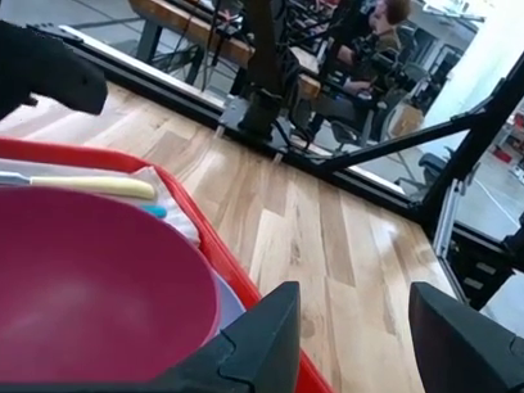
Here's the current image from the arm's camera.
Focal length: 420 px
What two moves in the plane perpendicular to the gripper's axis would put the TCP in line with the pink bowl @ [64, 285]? 16.4 centimeters to the left, 5.8 centimeters down.
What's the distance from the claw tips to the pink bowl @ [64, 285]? 21.3 centimeters.
